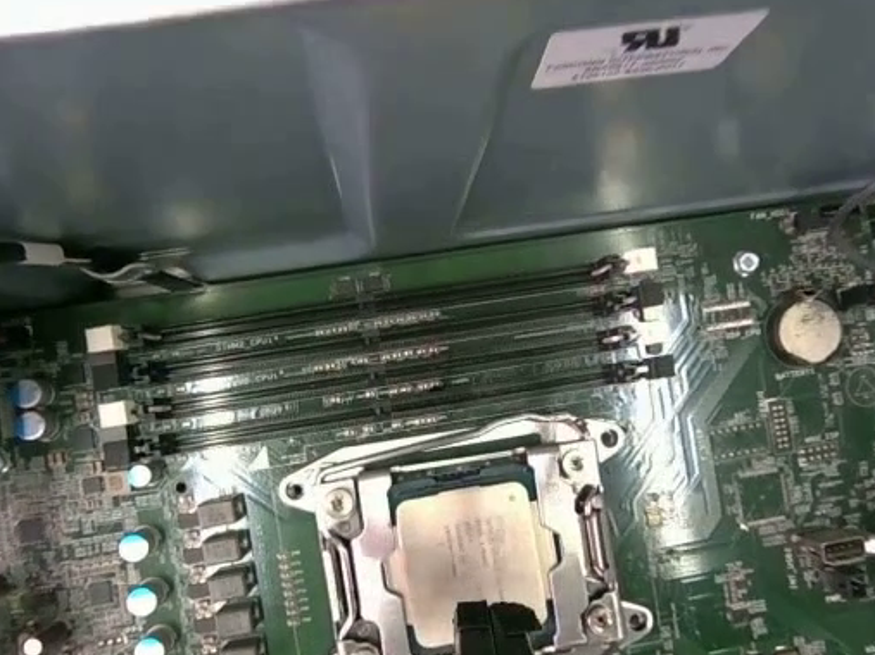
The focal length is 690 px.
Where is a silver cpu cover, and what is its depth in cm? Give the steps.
Pixel: (515, 536)
Endpoints: (327, 574), (605, 532)
Apparent size = sqrt((605 - 327)**2 + (574 - 532)**2) = 281 px
Physical size ~ 8.1 cm
Depth = focal length * physical size / apparent size = 690 * 8.1 / 281 = 19.9 cm
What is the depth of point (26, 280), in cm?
16.8
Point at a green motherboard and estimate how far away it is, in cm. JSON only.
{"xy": [765, 457], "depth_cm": 21.1}
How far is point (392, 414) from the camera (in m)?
0.201
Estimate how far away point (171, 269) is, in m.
0.190
